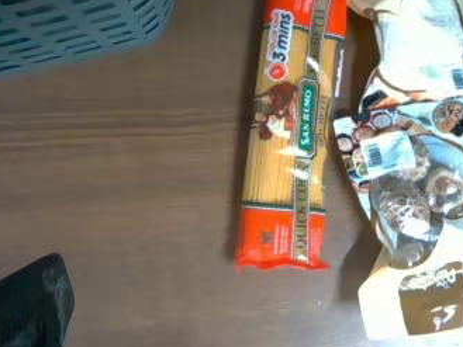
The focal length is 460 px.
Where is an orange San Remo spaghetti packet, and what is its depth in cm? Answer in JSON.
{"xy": [299, 69], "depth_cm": 45.8}
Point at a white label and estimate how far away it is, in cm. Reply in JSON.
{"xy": [387, 149], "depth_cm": 46.5}
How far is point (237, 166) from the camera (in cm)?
46.9
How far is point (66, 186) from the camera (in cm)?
44.6
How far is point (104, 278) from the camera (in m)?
0.43
